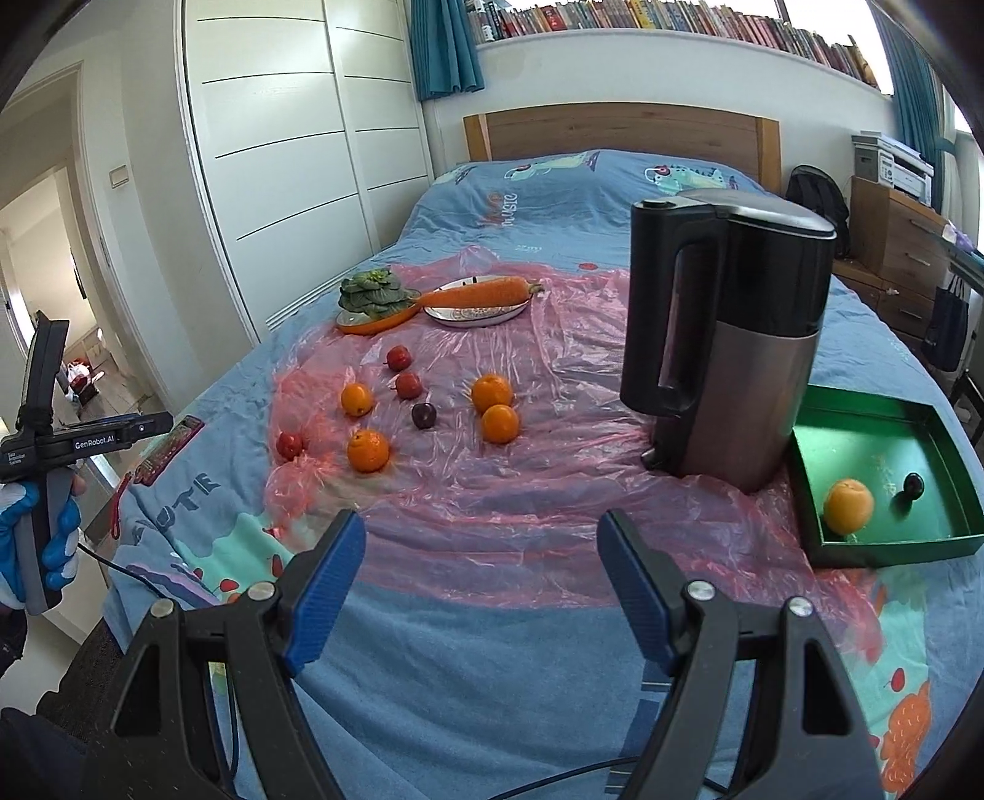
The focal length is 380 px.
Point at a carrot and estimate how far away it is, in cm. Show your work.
Location: (514, 290)
Opposite edges: (418, 300), (541, 288)
Size in the image = sqrt((541 - 418)**2 + (300 - 288)**2) = 124 px
Physical size ~ 21.2 cm
Distance = focal length * physical size / size in the image = 380 * 21.2 / 124 = 65.0 cm
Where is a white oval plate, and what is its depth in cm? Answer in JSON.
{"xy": [456, 317], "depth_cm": 62.1}
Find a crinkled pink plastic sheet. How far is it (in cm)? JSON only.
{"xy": [466, 517], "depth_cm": 30.8}
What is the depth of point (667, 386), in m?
0.27
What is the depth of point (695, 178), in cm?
100.6
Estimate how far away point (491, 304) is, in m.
0.61
